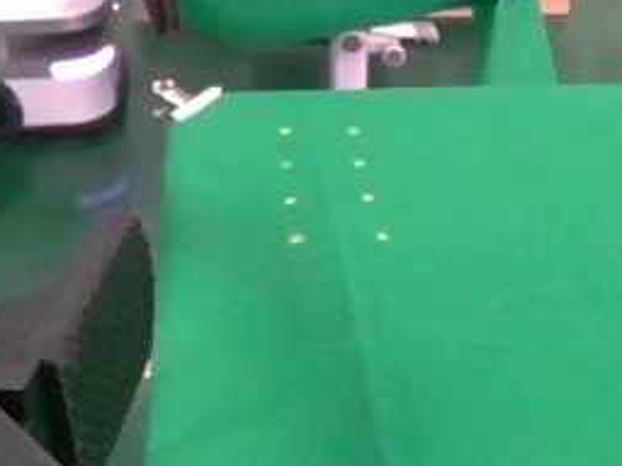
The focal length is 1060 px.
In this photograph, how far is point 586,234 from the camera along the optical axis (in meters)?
0.867

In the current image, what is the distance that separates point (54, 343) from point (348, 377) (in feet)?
2.085

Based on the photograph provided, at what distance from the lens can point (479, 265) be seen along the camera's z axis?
0.841m

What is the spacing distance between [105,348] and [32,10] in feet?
5.868

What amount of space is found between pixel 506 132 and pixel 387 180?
0.468ft

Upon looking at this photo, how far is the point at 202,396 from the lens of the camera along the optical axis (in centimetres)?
73.6

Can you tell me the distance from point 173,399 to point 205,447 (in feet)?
0.167

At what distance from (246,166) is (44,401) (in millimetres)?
855

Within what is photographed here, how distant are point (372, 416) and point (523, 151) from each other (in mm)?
362

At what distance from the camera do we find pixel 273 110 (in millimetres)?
1049

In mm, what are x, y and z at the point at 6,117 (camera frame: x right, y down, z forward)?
(-517, -200, 1870)

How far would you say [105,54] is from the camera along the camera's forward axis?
1.896 metres

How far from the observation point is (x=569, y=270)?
829 mm

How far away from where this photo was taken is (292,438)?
0.700 m

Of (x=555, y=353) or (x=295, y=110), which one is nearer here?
(x=555, y=353)

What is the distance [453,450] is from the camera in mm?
687

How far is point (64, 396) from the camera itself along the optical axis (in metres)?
0.116

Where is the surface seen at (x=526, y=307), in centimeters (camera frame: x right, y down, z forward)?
(16.5, 5.6, 79.8)

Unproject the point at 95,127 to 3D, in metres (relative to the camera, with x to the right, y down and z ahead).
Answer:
(-0.369, -0.186, 1.886)
